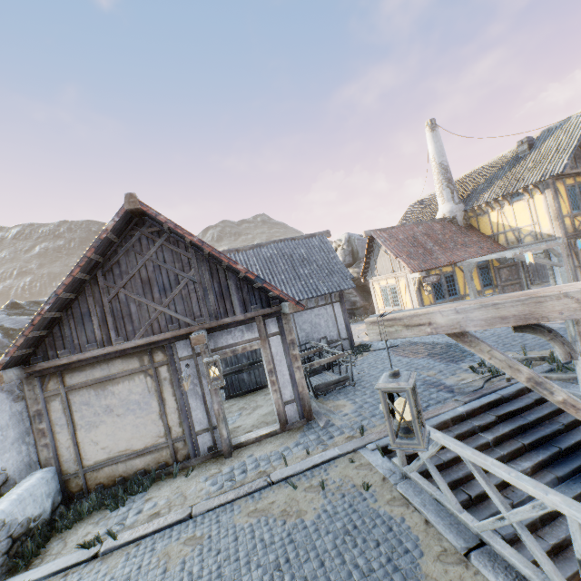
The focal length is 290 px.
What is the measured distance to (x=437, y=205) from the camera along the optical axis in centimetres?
2173

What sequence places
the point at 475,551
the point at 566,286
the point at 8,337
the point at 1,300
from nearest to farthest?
the point at 566,286
the point at 475,551
the point at 8,337
the point at 1,300

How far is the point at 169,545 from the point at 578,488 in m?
6.92

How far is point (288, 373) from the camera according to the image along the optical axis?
293 inches

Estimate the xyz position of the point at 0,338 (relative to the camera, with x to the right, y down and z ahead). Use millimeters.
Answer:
(-18253, 2999, 18281)

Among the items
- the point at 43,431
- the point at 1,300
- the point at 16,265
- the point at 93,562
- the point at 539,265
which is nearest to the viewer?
the point at 93,562

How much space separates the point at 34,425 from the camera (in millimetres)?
5988

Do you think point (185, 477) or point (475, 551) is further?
point (185, 477)

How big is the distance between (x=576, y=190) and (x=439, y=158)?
708cm

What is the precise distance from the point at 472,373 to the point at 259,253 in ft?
32.2

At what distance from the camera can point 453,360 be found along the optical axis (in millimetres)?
9477

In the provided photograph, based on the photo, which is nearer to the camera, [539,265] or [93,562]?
[93,562]

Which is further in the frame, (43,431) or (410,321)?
(43,431)

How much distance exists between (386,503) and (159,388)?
5.06 meters

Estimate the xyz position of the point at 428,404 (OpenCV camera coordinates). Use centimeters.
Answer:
(331, 275, 700)

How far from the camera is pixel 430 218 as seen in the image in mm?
21281

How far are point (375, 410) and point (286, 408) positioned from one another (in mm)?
2236

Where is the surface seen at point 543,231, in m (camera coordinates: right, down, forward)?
(12.74, -3.00, 14.63)

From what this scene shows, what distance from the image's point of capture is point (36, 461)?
20.3 ft

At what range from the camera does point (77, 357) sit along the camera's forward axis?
6.00 m

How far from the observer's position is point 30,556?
482cm

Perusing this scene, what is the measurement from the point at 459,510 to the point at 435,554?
59cm

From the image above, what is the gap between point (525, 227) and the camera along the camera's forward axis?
15.4m
